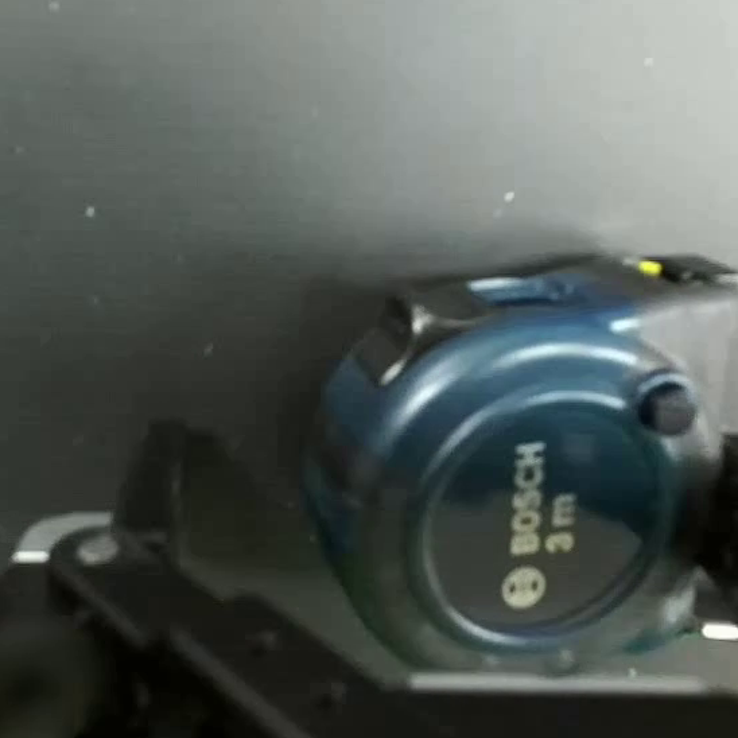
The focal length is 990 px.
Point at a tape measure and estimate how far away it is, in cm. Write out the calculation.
Pixel: (516, 441)
Edges: (309, 451), (717, 468)
Size in the image = √((717 − 309)² + (468 − 451)²) = 408 px
Real size ≈ 6.0 cm
Depth = focal length × real size ÷ size in the image = 990 × 6.0 ÷ 408 = 14.6 cm
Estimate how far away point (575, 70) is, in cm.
15.4
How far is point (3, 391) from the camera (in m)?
0.162
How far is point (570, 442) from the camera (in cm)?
13.9
